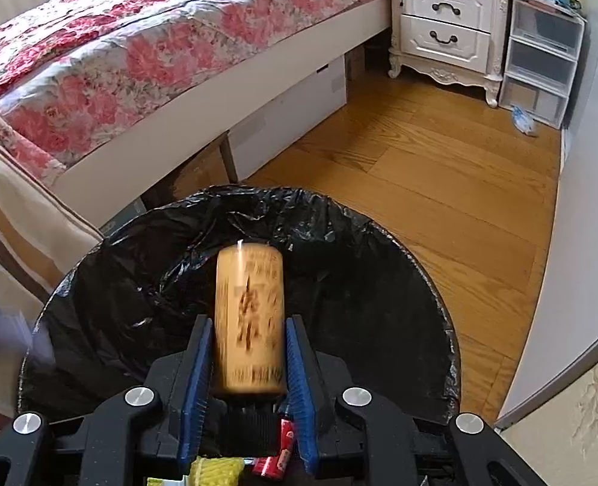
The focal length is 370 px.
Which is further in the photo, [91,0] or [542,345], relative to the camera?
[91,0]

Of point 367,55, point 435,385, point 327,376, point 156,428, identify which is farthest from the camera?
point 367,55

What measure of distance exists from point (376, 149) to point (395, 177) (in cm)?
15.7

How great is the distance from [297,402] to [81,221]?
40.7 cm

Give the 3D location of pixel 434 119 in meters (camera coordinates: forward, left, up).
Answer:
(1.335, -0.544, 0.476)

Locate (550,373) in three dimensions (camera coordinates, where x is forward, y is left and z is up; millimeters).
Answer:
(455, -398, -201)

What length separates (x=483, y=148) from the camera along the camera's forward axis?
1.193 metres

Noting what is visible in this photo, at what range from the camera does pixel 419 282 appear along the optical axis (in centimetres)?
21.3

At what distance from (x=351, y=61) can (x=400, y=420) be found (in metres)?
1.624

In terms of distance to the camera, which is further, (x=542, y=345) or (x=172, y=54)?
(x=172, y=54)

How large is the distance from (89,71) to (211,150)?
1.476ft

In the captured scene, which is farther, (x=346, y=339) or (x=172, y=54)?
(x=172, y=54)

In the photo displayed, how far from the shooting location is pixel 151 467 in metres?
0.061

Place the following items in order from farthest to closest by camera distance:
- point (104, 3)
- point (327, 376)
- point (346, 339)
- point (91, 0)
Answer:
point (91, 0) > point (104, 3) > point (346, 339) > point (327, 376)

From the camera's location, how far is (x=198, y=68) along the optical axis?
758mm

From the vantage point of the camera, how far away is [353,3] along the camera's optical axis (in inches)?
44.83

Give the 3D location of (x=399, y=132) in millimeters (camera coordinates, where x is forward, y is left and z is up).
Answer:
(1285, -374, 400)

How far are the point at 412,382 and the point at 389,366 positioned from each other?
25 millimetres

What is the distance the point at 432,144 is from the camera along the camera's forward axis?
122.4 cm

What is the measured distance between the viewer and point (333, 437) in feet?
0.233

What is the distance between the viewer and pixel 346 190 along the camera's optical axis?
43.23 inches

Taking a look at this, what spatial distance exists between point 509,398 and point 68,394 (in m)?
0.742

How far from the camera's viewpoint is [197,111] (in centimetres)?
82.0
